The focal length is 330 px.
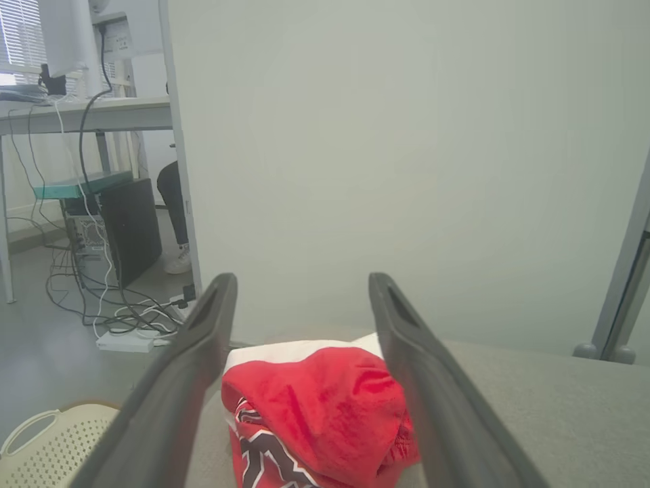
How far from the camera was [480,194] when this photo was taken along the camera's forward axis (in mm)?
672

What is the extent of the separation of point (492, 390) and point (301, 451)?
261 millimetres

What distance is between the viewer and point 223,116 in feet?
2.502

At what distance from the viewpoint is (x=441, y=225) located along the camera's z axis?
0.707 metres

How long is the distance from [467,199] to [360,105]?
0.939 feet

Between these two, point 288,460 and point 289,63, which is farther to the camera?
point 289,63

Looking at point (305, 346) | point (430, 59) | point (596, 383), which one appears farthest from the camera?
point (430, 59)

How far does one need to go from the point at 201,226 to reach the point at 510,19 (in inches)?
30.68

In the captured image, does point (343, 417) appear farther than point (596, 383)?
No

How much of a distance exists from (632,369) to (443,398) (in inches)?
21.68

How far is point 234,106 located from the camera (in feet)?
2.460

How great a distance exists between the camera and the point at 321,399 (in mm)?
251

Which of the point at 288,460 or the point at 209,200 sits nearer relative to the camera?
the point at 288,460

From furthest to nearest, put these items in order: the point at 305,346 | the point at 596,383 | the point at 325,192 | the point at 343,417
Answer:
the point at 325,192
the point at 596,383
the point at 305,346
the point at 343,417

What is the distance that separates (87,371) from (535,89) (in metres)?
1.416

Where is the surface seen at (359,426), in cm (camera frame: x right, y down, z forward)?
(2.3, 12.2, 21.6)

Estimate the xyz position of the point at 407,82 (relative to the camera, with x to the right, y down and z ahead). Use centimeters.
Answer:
(15.8, -30.8, 65.2)

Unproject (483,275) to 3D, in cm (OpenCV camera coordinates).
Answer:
(33.3, 6.8, 71.1)

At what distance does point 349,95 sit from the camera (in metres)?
0.684

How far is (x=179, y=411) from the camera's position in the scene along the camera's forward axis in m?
0.063

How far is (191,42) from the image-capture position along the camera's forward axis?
734mm

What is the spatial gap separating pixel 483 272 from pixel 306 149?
1.510 ft

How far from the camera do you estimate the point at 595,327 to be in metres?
0.684
